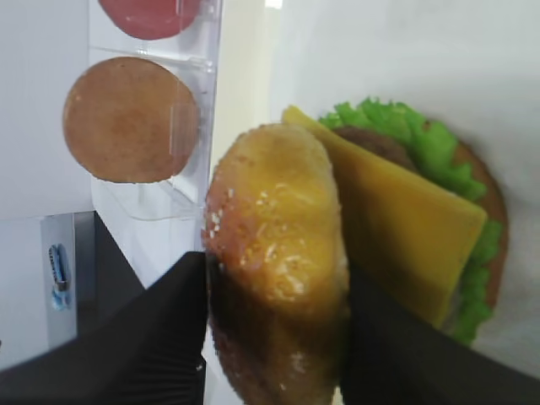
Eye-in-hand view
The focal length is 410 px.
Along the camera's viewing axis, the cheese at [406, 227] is 11.4 centimetres out.
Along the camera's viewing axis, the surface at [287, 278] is 9.1 centimetres out.
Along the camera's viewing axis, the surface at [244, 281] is 9.9 centimetres out.
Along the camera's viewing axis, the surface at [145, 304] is 8.6 centimetres out.
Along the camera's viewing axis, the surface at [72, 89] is 28.5 centimetres out.
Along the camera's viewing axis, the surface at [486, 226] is 12.6 centimetres out.
